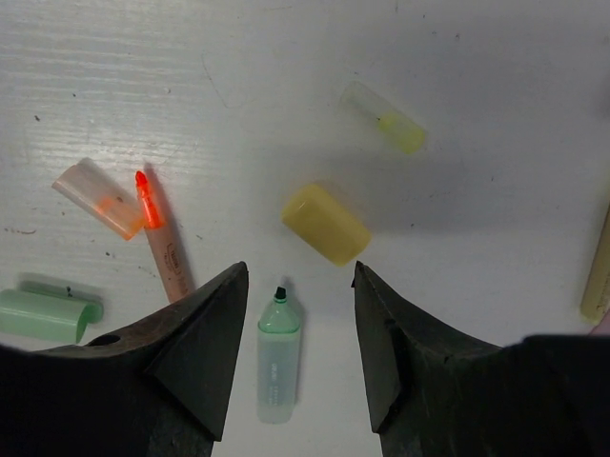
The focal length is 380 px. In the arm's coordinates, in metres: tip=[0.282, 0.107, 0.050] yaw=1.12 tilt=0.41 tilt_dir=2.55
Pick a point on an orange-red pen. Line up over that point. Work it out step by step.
Orange-red pen: pixel (159, 233)
Going straight down, the gripper lands at: (298, 234)
Error right in the image ≈ -0.065 m
Error up in the image ≈ 0.003 m
Image right, in the arm's axes = (cos(yaw), sin(yaw)) = (cos(1.12), sin(1.12)) = (0.436, 0.900)
Image up, in the arm's axes = (-sin(yaw), cos(yaw)) = (-0.900, 0.436)
Move = error right × image right + error up × image up = -0.065 × (0.436, 0.900) + 0.003 × (-0.900, 0.436) = (-0.031, -0.057) m
Goal = tip + move = (0.282, 0.107) + (-0.031, -0.057) = (0.251, 0.050) m
Length of the move = √((-0.031)² + (-0.057)²) = 0.065 m
Lined up before the move (within 0.02 m)? 0.065 ≥ 0.02, so no
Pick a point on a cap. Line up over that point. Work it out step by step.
Cap: pixel (83, 183)
Going straight down, the gripper lands at: (298, 234)
Error right in the image ≈ -0.097 m
Error up in the image ≈ 0.026 m
Image right, in the arm's axes = (cos(yaw), sin(yaw)) = (cos(1.12), sin(1.12)) = (0.436, 0.900)
Image up, in the arm's axes = (-sin(yaw), cos(yaw)) = (-0.900, 0.436)
Move = error right × image right + error up × image up = -0.097 × (0.436, 0.900) + 0.026 × (-0.900, 0.436) = (-0.066, -0.076) m
Goal = tip + move = (0.282, 0.107) + (-0.066, -0.076) = (0.216, 0.031) m
Length of the move = √((-0.066)² + (-0.076)²) = 0.101 m
Lined up before the move (within 0.02 m)? 0.101 ≥ 0.02, so no
